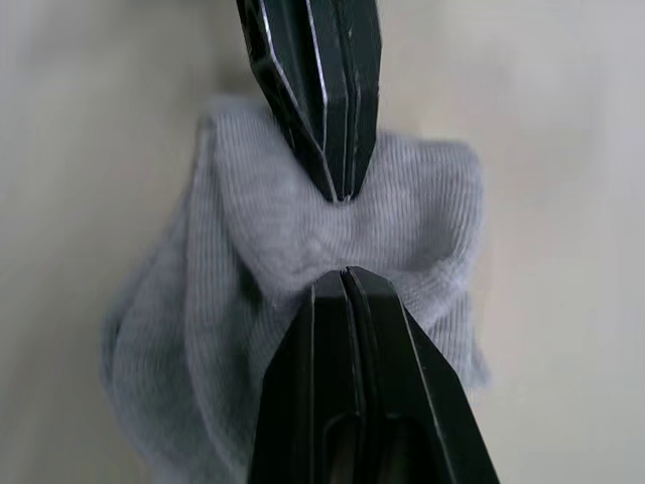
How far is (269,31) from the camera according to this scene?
92 millimetres

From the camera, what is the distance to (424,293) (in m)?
0.099

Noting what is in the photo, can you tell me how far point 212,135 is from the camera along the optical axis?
108mm

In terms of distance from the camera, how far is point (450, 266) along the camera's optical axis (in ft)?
0.328

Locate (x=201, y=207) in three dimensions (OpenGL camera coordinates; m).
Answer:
(-0.029, 0.009, -0.098)

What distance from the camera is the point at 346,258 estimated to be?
0.337ft

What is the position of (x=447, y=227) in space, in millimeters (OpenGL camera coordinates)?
(35, 4, -105)

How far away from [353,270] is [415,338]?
0.075ft

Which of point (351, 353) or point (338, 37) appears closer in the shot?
point (351, 353)

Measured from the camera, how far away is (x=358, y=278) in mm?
81

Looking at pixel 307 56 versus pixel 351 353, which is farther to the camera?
pixel 307 56

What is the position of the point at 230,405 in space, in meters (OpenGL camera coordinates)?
(-0.018, -0.034, -0.081)

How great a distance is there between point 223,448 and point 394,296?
0.151ft

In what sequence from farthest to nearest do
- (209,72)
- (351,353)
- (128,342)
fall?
(209,72) > (128,342) > (351,353)

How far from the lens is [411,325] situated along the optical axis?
0.070m

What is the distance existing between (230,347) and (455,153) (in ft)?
0.271

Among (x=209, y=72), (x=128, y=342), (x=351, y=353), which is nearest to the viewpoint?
(x=351, y=353)

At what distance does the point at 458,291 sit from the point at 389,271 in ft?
0.059

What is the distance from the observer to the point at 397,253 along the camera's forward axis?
10.6 centimetres

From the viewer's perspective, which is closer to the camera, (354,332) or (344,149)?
(354,332)

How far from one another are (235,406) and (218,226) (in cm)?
4.2

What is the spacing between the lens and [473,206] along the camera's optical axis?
0.350 feet

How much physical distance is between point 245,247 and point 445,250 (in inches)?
2.03
